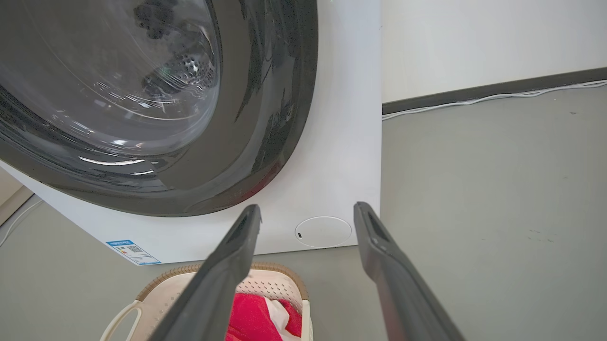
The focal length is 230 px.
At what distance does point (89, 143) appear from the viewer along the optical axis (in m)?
0.316

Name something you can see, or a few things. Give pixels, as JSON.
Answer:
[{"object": "white cable", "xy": [498, 97]}]
